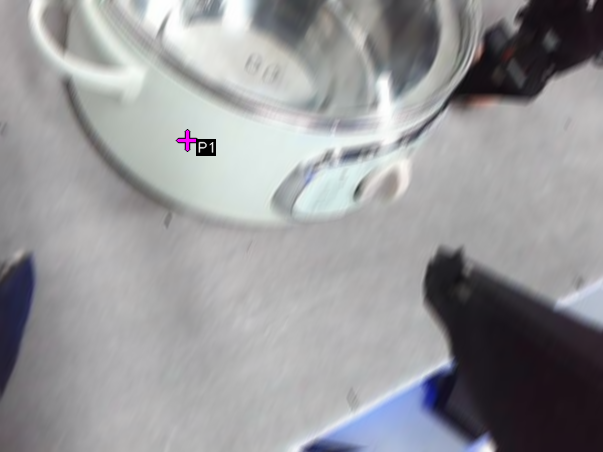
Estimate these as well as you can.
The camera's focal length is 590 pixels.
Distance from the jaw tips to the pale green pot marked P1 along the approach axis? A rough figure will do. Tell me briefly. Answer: Approximately 177 mm.
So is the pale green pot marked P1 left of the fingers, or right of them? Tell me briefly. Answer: Left, no doubt.
